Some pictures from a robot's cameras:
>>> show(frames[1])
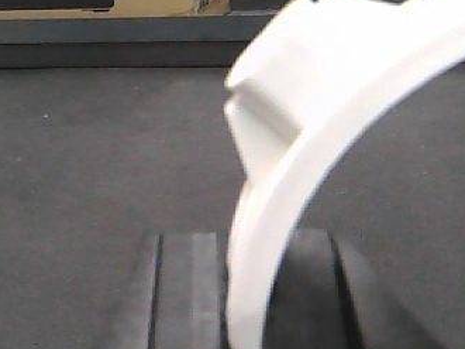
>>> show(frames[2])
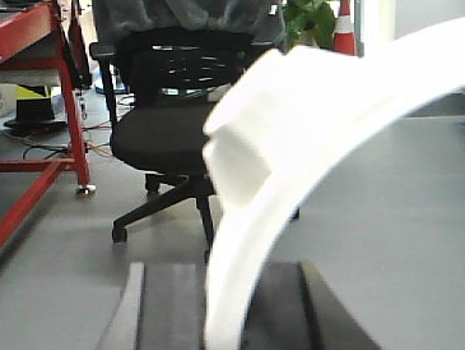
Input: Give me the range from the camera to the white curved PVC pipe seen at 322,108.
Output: 0.088 m.
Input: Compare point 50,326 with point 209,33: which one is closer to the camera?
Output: Point 50,326.
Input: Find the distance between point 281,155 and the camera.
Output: 0.090 m.
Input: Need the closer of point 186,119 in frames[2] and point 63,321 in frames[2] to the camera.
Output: Point 63,321 in frames[2].
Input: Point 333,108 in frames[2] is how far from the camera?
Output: 0.086 m.
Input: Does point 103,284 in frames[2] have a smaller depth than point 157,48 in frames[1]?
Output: No.
